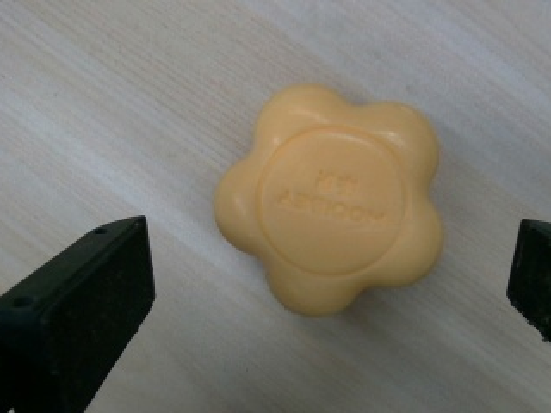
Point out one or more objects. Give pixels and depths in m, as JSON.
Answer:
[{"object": "orange soap", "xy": [331, 222], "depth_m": 0.096}]

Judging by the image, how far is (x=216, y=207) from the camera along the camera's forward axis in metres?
0.105

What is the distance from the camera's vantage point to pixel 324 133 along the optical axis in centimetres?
9.6

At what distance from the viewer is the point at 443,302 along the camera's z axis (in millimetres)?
128

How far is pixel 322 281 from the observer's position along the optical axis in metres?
0.098

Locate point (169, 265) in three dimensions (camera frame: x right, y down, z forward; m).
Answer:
(-0.039, 0.022, 0.141)

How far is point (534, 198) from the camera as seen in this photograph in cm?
12.1

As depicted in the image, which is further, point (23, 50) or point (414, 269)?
point (23, 50)

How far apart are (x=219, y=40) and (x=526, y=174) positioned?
0.115 meters

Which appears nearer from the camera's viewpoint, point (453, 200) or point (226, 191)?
point (226, 191)

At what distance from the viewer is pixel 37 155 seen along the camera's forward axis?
5.69 inches

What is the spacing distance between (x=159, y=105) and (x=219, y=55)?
0.028 meters

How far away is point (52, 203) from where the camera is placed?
0.477 ft

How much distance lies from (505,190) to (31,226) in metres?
0.173

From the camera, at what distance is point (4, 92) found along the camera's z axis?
0.144 m

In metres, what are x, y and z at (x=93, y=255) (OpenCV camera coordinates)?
(-0.035, 0.009, 0.074)

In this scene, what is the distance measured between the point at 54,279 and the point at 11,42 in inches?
4.75
